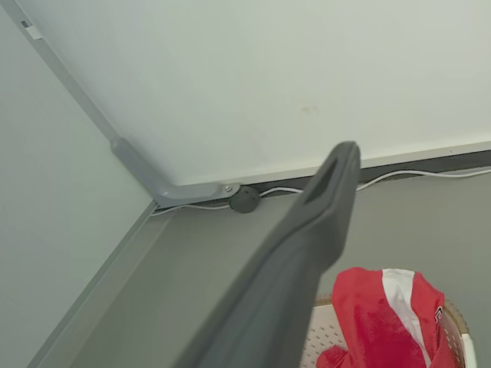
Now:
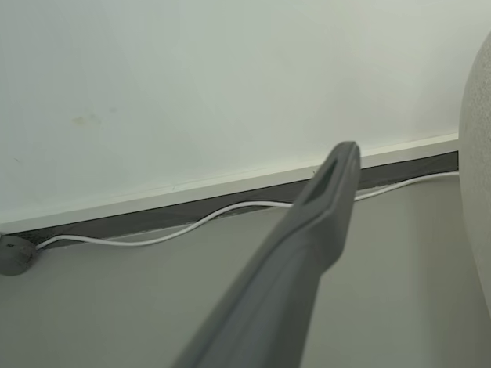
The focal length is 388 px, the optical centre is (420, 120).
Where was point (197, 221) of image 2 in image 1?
[366, 183]
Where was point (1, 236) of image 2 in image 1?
[241, 185]
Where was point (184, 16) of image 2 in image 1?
[383, 43]
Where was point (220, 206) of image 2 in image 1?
[383, 173]
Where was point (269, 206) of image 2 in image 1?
[419, 174]
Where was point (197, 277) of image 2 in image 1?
[372, 218]
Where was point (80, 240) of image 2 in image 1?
[290, 191]
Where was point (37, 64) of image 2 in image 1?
[291, 72]
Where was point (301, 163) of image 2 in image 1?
[441, 145]
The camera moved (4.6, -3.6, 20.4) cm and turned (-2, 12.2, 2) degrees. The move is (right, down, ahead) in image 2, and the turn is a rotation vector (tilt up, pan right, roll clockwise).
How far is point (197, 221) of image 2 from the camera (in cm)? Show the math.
In image 1: (366, 183)
Lens distortion: small
With the camera's turn undone = (366, 183) rotated by (2, -12.2, -2) degrees = (281, 176)
Parallax in x = 281 − 197 = 84 px
Pixels from centre = 281 − 420 = -139 px
Depth = (focal length × move right − pixels from centre × move ahead) ÷ parallax = (388 × 4.6 − (-139) × 20.4) ÷ 84 = (1784.8 − (-2835.6)) ÷ 84 = 4620.4 ÷ 84 = 55.0 cm
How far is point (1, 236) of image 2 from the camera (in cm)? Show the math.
In image 1: (241, 185)
Lens distortion: too large to triangulate
Depth ≈ 50.4 cm
